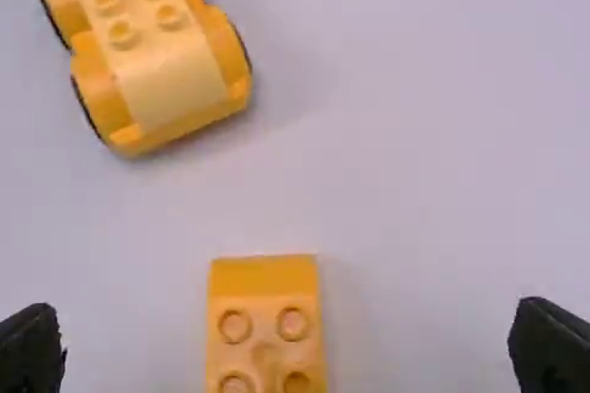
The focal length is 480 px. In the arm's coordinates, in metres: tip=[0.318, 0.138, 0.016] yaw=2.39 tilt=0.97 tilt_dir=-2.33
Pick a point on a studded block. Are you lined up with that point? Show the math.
Studded block: at (265, 348)
Going straight down, the gripper lands at: (287, 349)
Gap right in the image ≈ -0.006 m
Gap up in the image ≈ 0.000 m
Image right, in the arm's axes = (cos(yaw), sin(yaw)) = (cos(2.39), sin(2.39)) = (-0.731, 0.683)
Image up, in the arm's axes = (-sin(yaw), cos(yaw)) = (-0.683, -0.731)
Move = gap right × image right + gap up × image up = -0.006 × (-0.731, 0.683) + 0.000 × (-0.683, -0.731) = (0.004, -0.004) m
Target = tip + move = (0.318, 0.138) + (0.004, -0.004) = (0.322, 0.134) m
Distance to move = √(0.004² + (-0.004)²) = 0.006 m
Lined up (within 0.02 m)? 0.006 < 0.02, so yes
